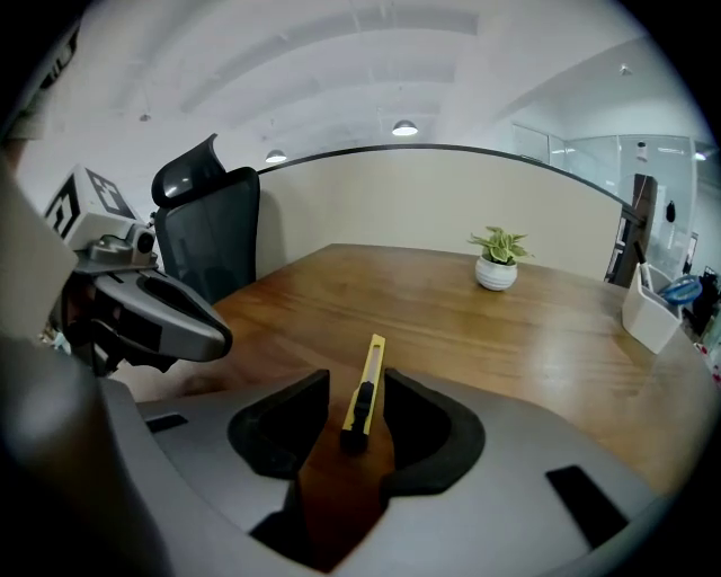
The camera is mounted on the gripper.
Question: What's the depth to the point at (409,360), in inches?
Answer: 5.3 in.

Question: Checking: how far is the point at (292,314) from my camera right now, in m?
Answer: 0.208 m.

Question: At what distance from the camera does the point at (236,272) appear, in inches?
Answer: 17.9 in.

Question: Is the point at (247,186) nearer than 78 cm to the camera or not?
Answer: Yes.

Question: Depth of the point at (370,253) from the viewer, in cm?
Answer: 40.4 cm.

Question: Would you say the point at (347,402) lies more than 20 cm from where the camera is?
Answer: No.

